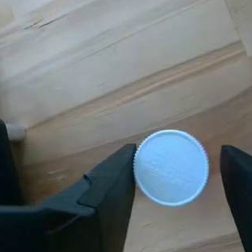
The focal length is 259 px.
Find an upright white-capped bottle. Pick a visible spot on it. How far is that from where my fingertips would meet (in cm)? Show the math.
Where the fingertips would meet: pixel (183, 157), depth ≈ 11.0 cm
Upright white-capped bottle: pixel (171, 168), depth ≈ 9.4 cm
Ahead = object depth - fingertip depth = 9.4 - 11.0 = -1.6 cm
Right of the fingertips ≈ -0.6 cm
Down from the fingertips ≈ 0.1 cm
Straight-line distance = sqrt(ahead^2 + right^2 + down^2) = sqrt((-1.6)^2 + (-0.6)^2 + 0.1^2) = 1.7 cm
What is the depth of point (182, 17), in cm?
15.7
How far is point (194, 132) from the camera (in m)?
0.149
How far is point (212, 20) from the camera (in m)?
0.153
